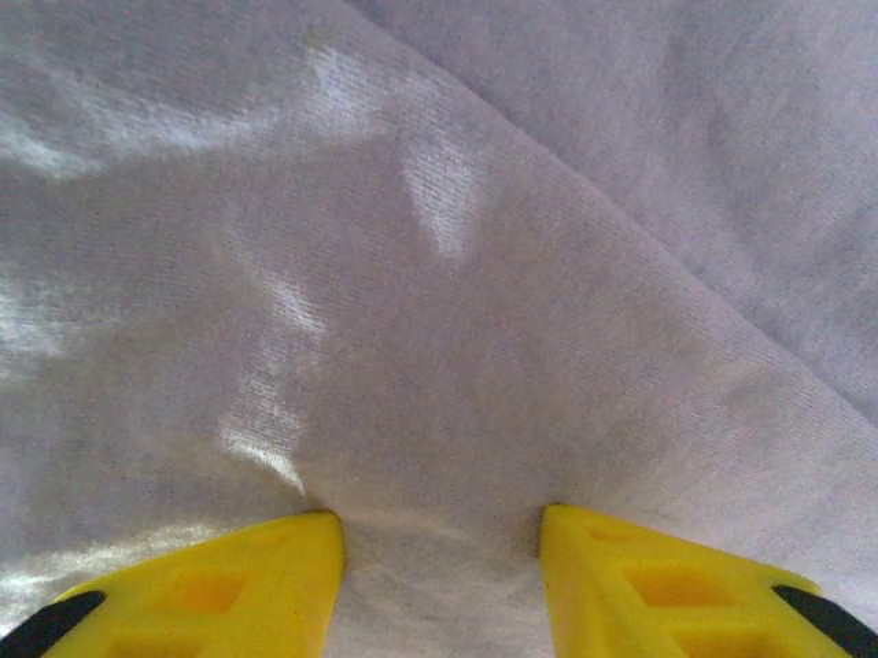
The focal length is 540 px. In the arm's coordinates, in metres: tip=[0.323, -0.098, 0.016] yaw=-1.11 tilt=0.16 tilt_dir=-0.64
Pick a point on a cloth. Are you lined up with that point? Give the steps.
Cloth: pixel (428, 270)
Going straight down, the gripper lands at: (435, 534)
Gap right in the picture ≈ -0.001 m
Gap up in the picture ≈ 0.048 m
Picture right, in the arm's axes = (cos(yaw), sin(yaw)) = (cos(-1.11), sin(-1.11)) = (0.445, -0.896)
Picture up, in the arm's axes = (-sin(yaw), cos(yaw)) = (0.896, 0.445)
Move = gap right · picture right + gap up · picture up = -0.001 · (0.445, -0.896) + 0.048 · (0.896, 0.445) = (0.043, 0.022) m
Goal = tip + move = (0.323, -0.098) + (0.043, 0.022) = (0.366, -0.076) m
Length of the move = √(0.043² + 0.022²) = 0.048 m
Lined up (within 0.02 m)? 0.048 ≥ 0.02, so no
